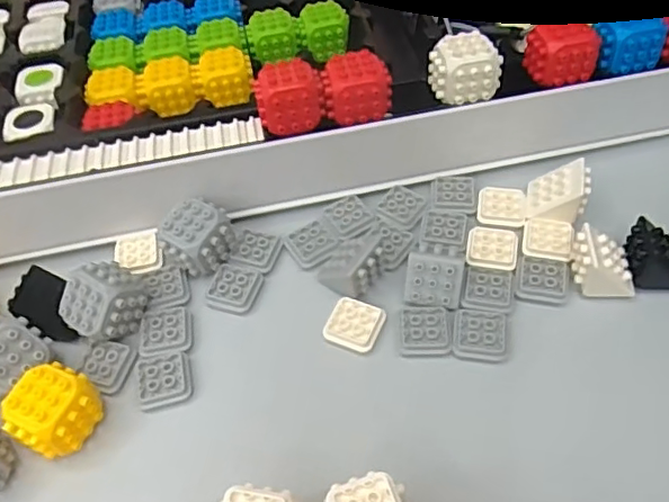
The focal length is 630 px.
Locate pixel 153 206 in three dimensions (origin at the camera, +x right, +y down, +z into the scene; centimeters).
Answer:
(-10.6, -2.6, 37.1)

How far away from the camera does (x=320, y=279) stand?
0.358 m

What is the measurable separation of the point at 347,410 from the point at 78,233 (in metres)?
0.188

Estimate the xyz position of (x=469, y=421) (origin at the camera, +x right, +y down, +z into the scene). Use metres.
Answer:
(0.064, 0.081, 0.300)

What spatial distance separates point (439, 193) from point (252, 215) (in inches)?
4.49

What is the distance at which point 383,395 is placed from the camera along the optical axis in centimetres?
31.3

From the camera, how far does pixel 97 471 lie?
305 mm

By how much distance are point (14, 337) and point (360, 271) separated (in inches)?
6.86

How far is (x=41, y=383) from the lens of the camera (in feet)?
0.965

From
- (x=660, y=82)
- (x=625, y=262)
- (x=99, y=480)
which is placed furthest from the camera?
(x=660, y=82)

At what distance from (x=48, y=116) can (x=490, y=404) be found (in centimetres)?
30.9

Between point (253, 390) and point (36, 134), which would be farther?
point (36, 134)

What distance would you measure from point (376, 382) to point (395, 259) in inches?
2.93

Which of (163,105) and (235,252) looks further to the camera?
(163,105)

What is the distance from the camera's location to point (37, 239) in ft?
1.187

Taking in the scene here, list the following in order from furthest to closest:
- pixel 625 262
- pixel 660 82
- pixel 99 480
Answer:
1. pixel 660 82
2. pixel 625 262
3. pixel 99 480

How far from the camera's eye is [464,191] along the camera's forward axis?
383mm

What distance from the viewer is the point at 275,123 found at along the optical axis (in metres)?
0.350

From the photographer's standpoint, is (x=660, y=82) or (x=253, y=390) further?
(x=660, y=82)

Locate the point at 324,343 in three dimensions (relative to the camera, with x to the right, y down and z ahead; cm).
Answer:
(-0.5, 4.9, 33.3)

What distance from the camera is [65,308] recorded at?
12.92 inches

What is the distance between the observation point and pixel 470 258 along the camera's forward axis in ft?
1.167

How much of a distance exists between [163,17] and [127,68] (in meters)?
0.060
